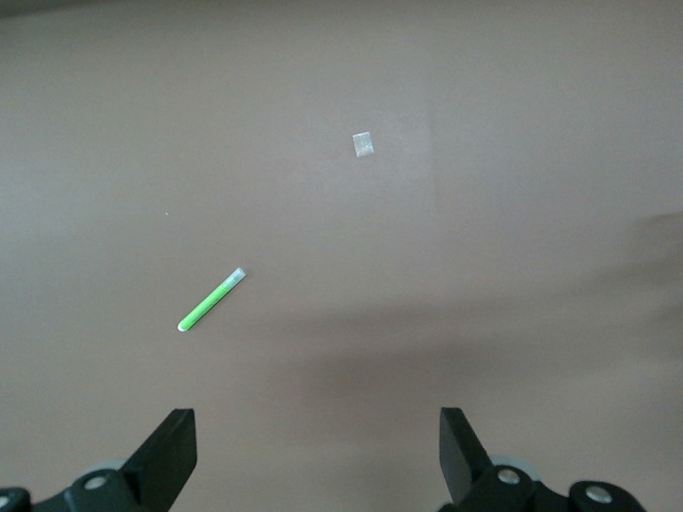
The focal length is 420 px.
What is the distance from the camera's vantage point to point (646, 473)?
22.79 inches

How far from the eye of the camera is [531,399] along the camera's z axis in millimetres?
584

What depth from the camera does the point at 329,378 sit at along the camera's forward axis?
61.0 centimetres

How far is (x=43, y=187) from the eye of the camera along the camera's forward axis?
24.57 inches

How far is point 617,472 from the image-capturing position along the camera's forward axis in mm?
583

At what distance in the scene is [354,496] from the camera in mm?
626

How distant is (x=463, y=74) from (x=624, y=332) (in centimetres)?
41.4

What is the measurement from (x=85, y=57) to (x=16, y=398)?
54.8 centimetres

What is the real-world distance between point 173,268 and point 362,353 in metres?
0.308

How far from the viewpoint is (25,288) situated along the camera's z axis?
645mm

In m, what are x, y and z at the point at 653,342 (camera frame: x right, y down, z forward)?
(0.422, 0.112, 0.560)

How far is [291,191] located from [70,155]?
1.121 ft

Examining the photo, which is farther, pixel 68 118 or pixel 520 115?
pixel 68 118

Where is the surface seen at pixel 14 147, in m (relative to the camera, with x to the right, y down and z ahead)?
(-0.501, -0.171, 0.622)

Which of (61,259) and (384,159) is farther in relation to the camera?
(61,259)

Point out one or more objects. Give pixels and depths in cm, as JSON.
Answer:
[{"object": "table", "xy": [317, 449], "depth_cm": 62.4}]

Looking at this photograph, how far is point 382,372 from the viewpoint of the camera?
1.973ft
